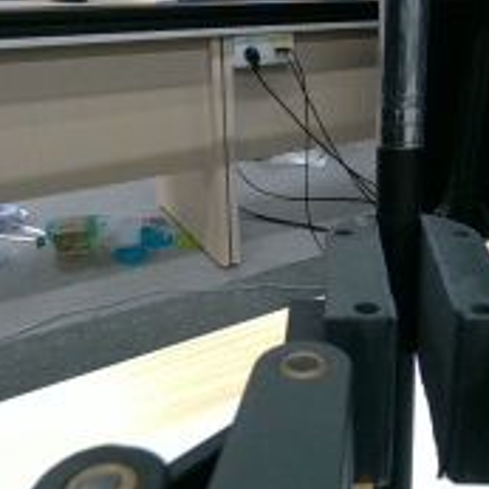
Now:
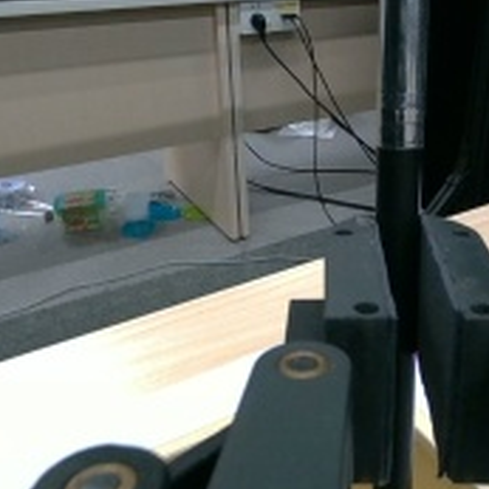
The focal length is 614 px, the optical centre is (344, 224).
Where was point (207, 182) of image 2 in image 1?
[199, 209]
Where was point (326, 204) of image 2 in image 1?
[316, 233]
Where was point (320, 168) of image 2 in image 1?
[312, 196]
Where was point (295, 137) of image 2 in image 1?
[287, 164]
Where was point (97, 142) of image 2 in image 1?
[91, 170]
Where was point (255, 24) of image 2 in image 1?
[249, 56]
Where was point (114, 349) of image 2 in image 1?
[106, 391]
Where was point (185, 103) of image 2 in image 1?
[178, 132]
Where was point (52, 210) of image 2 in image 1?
[44, 235]
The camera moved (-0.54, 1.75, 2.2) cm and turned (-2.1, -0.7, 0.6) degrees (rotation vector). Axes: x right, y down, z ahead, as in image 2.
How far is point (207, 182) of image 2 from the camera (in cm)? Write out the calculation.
Same point in image 1: (199, 209)
Lens distortion: small
Without the rotation = (199, 209) rotated by (2.1, 0.7, -0.6) degrees = (206, 188)
Shift in y = 188 - 182 = 6 px, too small to triangulate
Estimated depth ≈ 185.8 cm
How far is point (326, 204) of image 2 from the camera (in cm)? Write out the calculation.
Same point in image 1: (316, 233)
Lens distortion: small
Without the rotation = (316, 233) rotated by (2.1, 0.7, -0.6) degrees = (323, 211)
Shift in y = 211 - 204 = 7 px, too small to triangulate
Estimated depth ≈ 206.1 cm
